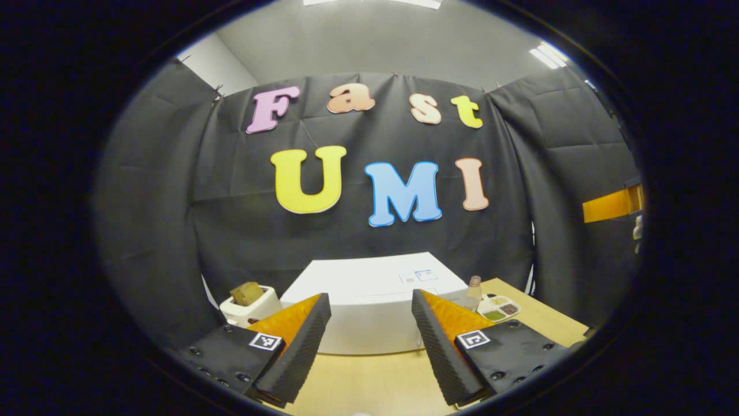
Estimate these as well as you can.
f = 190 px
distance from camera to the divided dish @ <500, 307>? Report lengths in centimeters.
about 48.2 cm

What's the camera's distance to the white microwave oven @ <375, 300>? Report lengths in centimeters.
about 35.0 cm

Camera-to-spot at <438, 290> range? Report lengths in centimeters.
about 34.9 cm

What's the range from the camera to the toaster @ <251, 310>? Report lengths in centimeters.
about 39.5 cm

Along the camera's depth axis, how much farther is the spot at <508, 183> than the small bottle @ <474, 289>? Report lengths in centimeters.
about 45.5 cm

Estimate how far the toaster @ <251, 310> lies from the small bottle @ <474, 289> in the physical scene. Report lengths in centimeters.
about 66.3 cm

